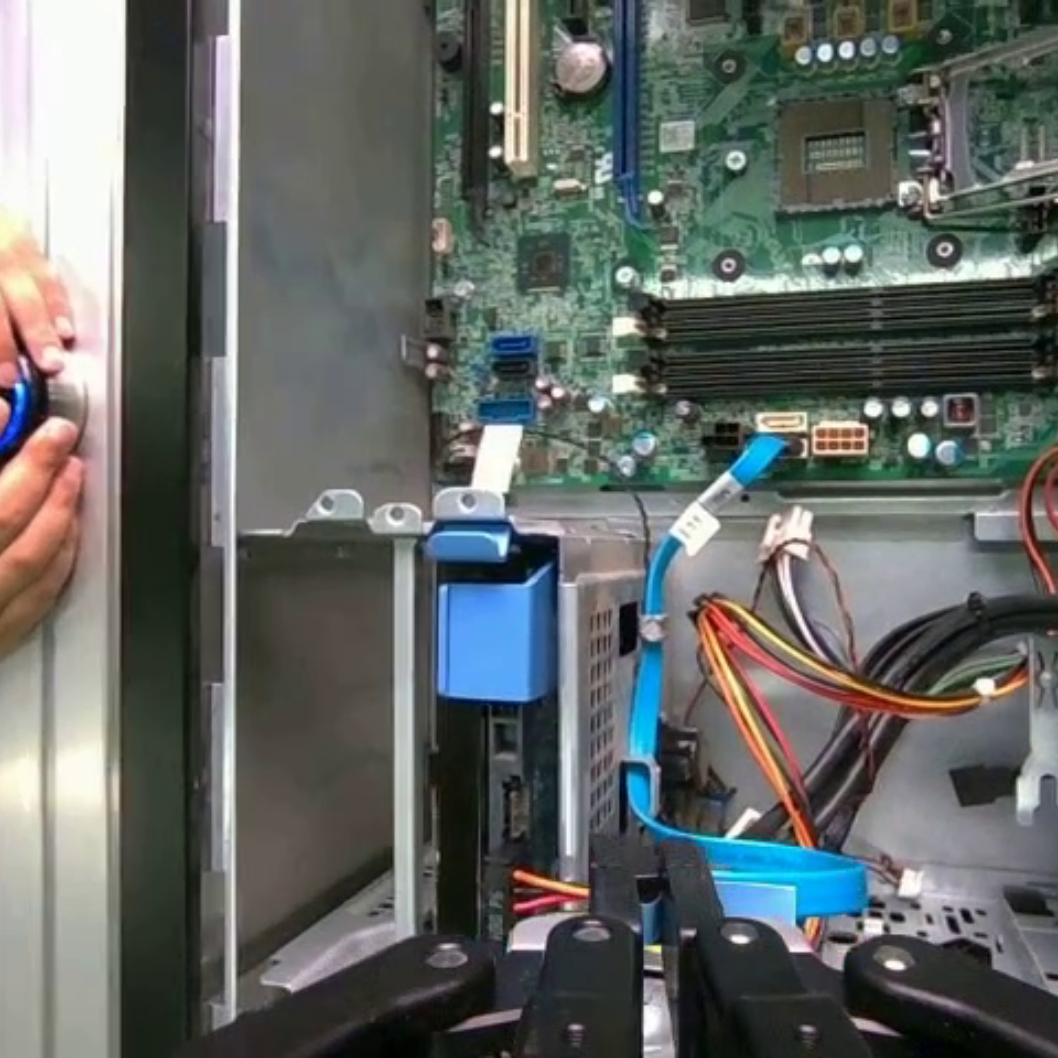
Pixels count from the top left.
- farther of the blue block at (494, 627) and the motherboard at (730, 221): motherboard
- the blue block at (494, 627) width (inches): 1.1
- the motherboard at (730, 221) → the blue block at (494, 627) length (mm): 203
